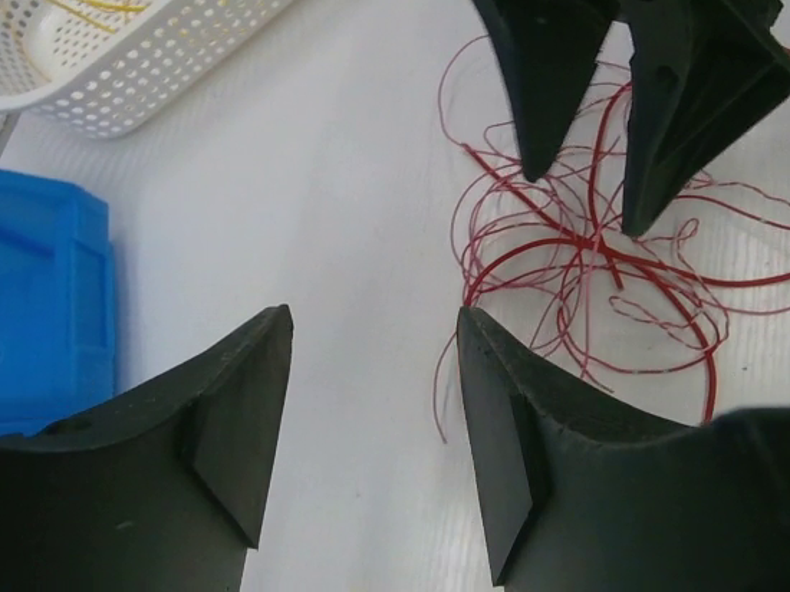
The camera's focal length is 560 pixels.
Sliding the blue plastic bin at pixel [22, 255] over to the white basket at pixel [95, 81] would move it in the image in this vertical direction: up.
The sideways direction that takes the gripper away from the blue plastic bin at pixel [22, 255] is right.
To align with the gripper, the white basket at pixel [95, 81] must be shifted in the image frame to the right.
